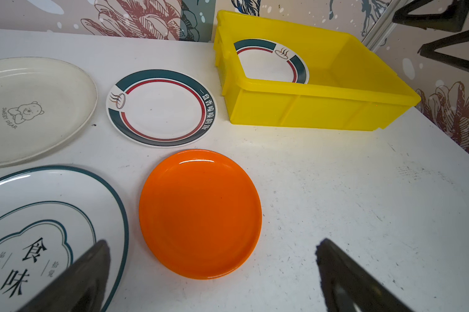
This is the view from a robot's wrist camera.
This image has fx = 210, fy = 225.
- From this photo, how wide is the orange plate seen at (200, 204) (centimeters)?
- The orange plate seen at (200, 204): about 15.1 centimeters.
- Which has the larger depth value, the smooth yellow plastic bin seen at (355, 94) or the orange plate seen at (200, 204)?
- The farther one is the smooth yellow plastic bin.
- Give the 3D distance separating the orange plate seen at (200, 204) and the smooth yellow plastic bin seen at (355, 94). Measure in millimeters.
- Just about 304 millimeters.
